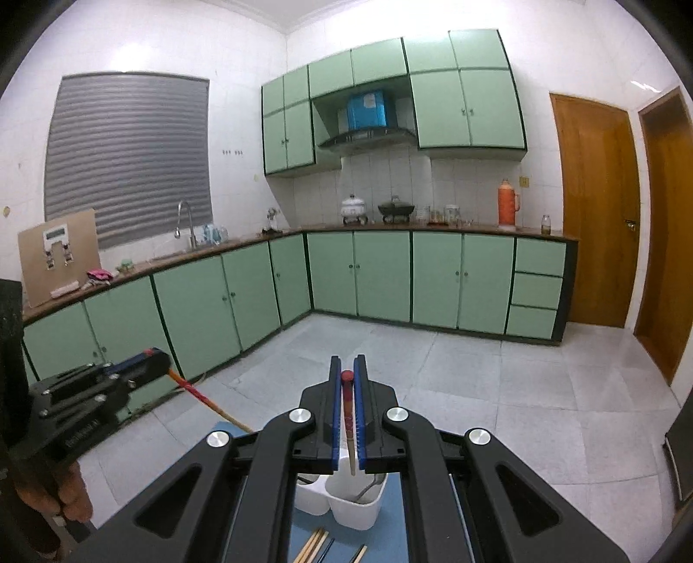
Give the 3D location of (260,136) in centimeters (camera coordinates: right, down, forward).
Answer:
(-87.3, -162.0, 226.6)

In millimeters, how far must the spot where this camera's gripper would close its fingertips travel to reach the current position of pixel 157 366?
126

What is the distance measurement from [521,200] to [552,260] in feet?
2.295

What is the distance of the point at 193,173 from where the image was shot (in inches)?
68.83

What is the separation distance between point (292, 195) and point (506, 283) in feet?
7.692

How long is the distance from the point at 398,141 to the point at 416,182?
0.410 meters

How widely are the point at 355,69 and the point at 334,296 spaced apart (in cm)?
200.4

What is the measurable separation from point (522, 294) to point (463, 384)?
76.2cm

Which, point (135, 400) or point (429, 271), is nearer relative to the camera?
point (135, 400)

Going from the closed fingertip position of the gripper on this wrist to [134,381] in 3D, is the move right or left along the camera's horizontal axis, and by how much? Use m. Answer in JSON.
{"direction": "left", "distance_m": 0.130}

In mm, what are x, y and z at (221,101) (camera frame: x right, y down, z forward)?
(-1146, -1780, 1767)

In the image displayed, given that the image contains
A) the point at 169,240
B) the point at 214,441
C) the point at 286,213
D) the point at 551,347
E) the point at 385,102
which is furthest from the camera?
the point at 286,213

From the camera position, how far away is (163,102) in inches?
51.26

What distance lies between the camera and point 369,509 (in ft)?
0.796

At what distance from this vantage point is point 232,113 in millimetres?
1911

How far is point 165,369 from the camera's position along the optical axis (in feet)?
0.473

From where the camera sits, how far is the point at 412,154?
2.094 metres

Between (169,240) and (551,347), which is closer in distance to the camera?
(551,347)

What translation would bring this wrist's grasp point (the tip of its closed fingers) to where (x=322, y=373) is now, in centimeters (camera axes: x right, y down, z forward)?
(-14.2, 43.5, 142.7)

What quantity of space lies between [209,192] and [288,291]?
1106 mm

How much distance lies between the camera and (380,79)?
5.129 feet

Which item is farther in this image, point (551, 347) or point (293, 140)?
point (293, 140)

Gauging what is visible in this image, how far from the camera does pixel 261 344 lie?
6.391 feet

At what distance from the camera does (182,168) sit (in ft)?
5.414

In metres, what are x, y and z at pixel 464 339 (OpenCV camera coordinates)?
(0.860, 0.319, 1.784)

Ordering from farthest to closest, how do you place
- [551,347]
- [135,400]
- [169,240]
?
[169,240], [551,347], [135,400]

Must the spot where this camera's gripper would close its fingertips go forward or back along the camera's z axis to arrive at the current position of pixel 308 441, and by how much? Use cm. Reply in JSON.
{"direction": "back", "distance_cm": 6.0}
